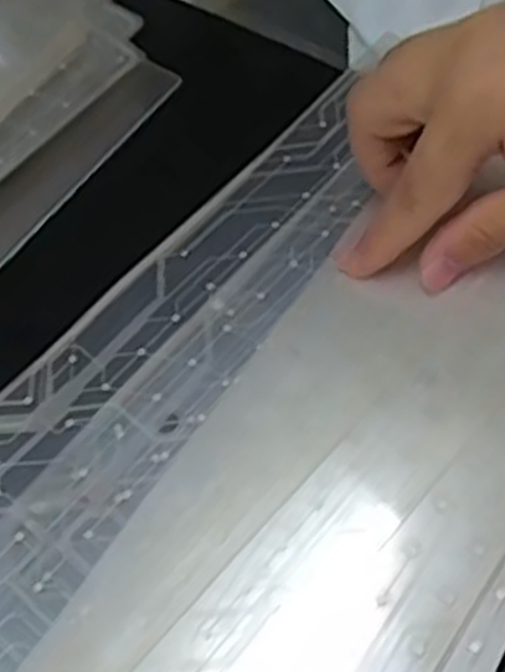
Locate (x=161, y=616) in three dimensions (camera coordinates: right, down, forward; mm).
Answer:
(-29, 92, 290)

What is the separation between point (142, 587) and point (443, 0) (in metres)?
0.277

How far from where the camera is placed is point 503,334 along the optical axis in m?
0.324

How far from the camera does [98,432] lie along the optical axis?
328mm

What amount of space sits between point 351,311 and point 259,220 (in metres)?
0.059

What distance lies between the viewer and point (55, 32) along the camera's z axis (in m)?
0.413

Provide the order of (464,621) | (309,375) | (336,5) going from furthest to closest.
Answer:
(336,5) > (309,375) > (464,621)

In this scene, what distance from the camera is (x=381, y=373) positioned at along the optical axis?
1.052ft

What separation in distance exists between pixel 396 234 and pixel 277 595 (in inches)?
5.23

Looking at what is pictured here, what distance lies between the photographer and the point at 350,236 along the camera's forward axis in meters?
0.354

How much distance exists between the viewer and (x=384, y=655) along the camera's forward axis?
27.3 cm

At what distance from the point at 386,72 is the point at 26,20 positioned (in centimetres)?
18.9

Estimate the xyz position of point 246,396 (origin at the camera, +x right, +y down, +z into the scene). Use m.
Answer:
(-0.002, 0.022, 0.323)

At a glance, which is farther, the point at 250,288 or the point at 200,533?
the point at 250,288

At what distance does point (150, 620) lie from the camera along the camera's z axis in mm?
290

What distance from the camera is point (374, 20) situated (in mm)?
409

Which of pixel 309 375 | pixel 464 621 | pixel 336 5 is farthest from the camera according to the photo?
pixel 336 5

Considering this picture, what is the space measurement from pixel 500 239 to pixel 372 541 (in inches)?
4.49

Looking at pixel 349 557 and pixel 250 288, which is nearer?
pixel 349 557

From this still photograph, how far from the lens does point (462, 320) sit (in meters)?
0.326

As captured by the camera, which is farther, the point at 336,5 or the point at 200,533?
the point at 336,5

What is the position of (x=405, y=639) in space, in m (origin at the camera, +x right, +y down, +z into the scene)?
(0.047, 0.094, 0.274)
